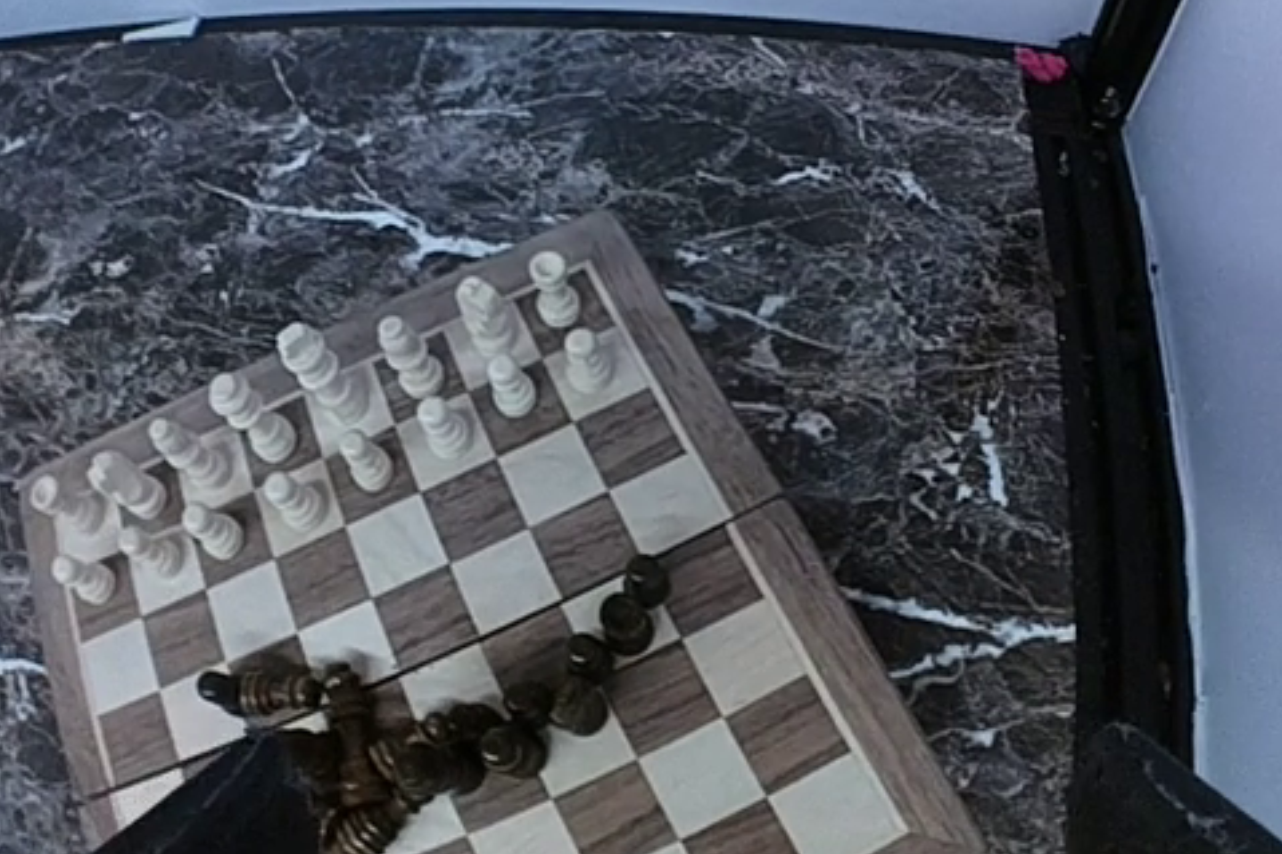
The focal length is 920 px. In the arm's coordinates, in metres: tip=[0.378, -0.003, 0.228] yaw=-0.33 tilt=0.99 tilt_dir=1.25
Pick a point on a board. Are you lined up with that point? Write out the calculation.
Board: pixel (678, 836)
Going straight down, the gripper lands at: (698, 814)
Error right in the image ≈ -0.006 m
Error up in the image ≈ -0.007 m
Image right, in the arm's axes = (cos(yaw), sin(yaw)) = (cos(-0.33), sin(-0.33)) = (0.946, -0.324)
Image up, in the arm's axes = (-sin(yaw), cos(yaw)) = (0.324, 0.946)
Move = error right · image right + error up · image up = -0.006 · (0.946, -0.324) + (-0.007) · (0.324, 0.946) = (-0.008, -0.005) m
Goal = tip + move = (0.378, -0.003) + (-0.008, -0.005) = (0.370, -0.008) m
Length of the move = √((-0.008)² + (-0.005)²) = 0.009 m
Lined up (within 0.02 m)? 0.009 < 0.02, so yes
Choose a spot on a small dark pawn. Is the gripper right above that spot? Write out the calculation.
Small dark pawn: pixel (579, 708)
Going straight down, the gripper lands at: (698, 814)
Error right in the image ≈ -0.037 m
Error up in the image ≈ 0.034 m
Image right, in the arm's axes = (cos(yaw), sin(yaw)) = (cos(-0.33), sin(-0.33)) = (0.946, -0.324)
Image up, in the arm's axes = (-sin(yaw), cos(yaw)) = (0.324, 0.946)
Move = error right · image right + error up · image up = -0.037 · (0.946, -0.324) + 0.034 · (0.324, 0.946) = (-0.024, 0.044) m
Goal = tip + move = (0.378, -0.003) + (-0.024, 0.044) = (0.354, 0.041) m
Length of the move = √((-0.024)² + 0.044²) = 0.050 m
Lined up (within 0.02 m)? 0.050 ≥ 0.02, so no
